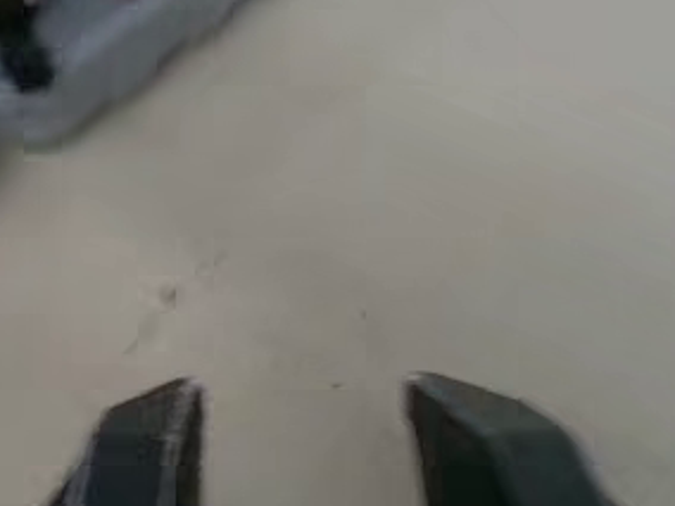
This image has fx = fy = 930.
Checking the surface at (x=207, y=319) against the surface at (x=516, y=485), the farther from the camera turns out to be the surface at (x=207, y=319).
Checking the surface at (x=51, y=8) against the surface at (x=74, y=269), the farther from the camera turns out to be the surface at (x=51, y=8).
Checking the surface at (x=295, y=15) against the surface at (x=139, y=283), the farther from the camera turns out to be the surface at (x=295, y=15).
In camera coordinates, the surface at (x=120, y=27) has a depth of 204 mm.
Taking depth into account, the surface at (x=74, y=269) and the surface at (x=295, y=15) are 86 mm apart.
